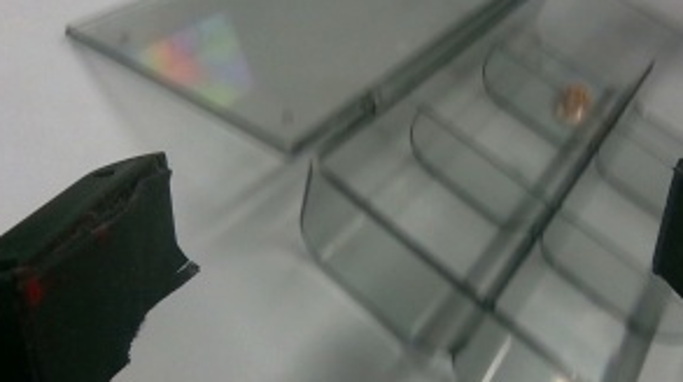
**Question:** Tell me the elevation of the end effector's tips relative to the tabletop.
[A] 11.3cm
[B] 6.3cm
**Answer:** [B]

